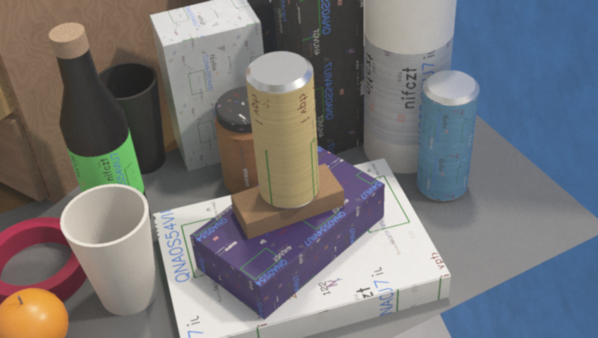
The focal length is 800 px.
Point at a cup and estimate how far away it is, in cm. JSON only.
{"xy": [120, 259], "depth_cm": 67.8}
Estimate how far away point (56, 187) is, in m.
0.848
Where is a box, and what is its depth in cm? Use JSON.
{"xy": [204, 67], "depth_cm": 80.3}
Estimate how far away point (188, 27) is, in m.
0.792
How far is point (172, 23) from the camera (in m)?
0.798
